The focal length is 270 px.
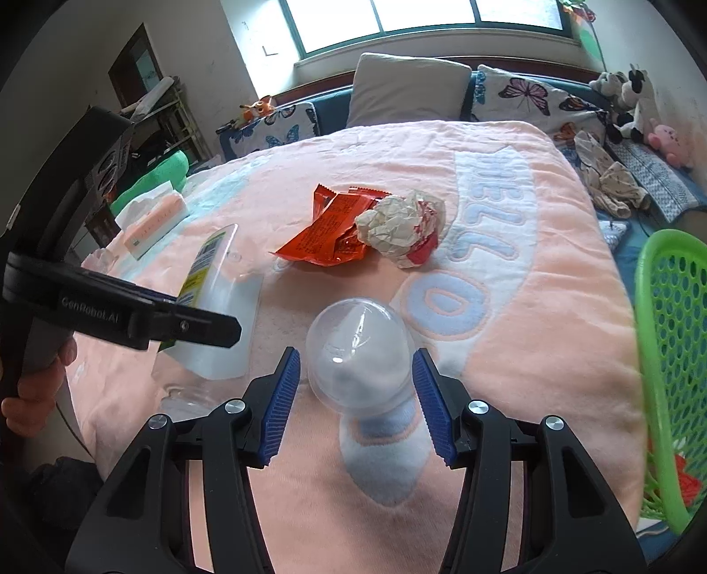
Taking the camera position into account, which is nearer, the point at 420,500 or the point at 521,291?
the point at 420,500

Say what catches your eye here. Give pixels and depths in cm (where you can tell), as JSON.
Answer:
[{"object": "clear plastic ball capsule", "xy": [360, 353]}, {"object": "tissue pack", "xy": [154, 217], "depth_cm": 40.8}, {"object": "green mesh basket", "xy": [663, 335]}, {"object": "bottle", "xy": [220, 304], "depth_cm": 15.9}]

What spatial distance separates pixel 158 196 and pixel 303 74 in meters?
1.804

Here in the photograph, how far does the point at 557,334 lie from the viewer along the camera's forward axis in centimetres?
12.4

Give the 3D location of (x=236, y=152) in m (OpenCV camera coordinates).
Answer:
(-0.710, -0.783, 1.350)

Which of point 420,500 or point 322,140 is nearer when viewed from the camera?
point 420,500

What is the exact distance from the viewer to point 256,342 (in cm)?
18.3

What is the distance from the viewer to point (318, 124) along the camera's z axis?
1172 millimetres

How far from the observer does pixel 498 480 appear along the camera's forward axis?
4.4 cm

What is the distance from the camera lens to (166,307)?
10.3cm

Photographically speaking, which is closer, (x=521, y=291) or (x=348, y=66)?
(x=521, y=291)

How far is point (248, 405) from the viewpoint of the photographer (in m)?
0.076

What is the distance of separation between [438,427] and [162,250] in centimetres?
49.1

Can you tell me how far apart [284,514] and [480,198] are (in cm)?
28.8

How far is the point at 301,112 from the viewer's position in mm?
1132

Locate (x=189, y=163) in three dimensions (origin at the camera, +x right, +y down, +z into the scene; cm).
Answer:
(-135.6, -99.2, 173.3)

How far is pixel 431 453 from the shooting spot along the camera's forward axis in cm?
10.8

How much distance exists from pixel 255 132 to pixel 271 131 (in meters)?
0.108
